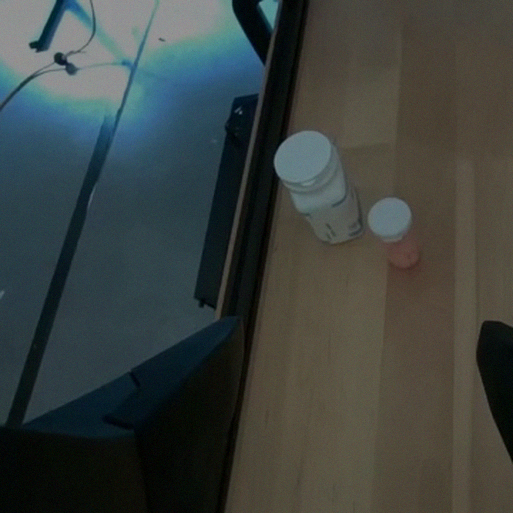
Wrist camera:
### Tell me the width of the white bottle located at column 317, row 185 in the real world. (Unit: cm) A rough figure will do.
4

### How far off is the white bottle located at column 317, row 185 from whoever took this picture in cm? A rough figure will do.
29

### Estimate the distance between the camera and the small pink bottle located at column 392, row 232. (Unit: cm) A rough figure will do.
28

